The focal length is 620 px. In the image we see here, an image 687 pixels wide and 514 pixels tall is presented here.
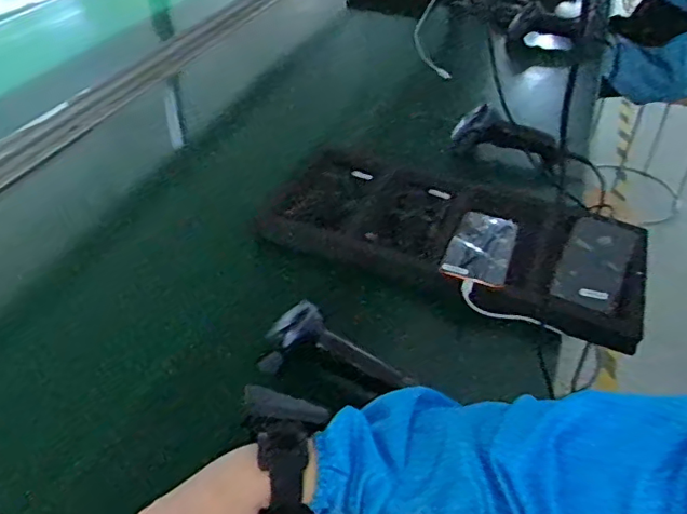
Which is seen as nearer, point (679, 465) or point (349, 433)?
point (679, 465)

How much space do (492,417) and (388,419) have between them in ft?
0.251

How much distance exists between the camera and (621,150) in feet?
5.459

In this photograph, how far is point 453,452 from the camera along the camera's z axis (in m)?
0.431

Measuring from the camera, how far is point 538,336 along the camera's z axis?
2.133ft

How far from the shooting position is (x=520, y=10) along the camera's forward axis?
1.285 meters

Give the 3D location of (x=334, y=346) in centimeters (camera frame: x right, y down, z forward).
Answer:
(-0.9, 8.6, 59.4)

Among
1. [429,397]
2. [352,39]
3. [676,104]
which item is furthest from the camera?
[352,39]

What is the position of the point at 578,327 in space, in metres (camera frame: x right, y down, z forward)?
(0.251, 0.076, 0.660)

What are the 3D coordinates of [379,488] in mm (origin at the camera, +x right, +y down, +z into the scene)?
(25, 160, 427)

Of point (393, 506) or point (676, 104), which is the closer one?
point (393, 506)

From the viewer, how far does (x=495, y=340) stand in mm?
668

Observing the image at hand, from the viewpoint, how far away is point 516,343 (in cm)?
66.0

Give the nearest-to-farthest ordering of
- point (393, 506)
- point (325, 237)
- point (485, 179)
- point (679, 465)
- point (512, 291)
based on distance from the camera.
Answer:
point (679, 465), point (393, 506), point (512, 291), point (325, 237), point (485, 179)

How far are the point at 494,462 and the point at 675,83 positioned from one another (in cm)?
121.1

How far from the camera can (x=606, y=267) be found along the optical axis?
0.684 meters

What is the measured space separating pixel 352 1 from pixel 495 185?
3.534 feet

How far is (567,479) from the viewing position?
399 mm

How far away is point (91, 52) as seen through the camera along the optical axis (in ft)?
6.297

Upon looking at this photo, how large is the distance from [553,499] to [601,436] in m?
0.053

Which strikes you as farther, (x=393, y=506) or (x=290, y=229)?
(x=290, y=229)

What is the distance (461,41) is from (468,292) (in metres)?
0.869

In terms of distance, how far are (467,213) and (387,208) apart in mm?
105
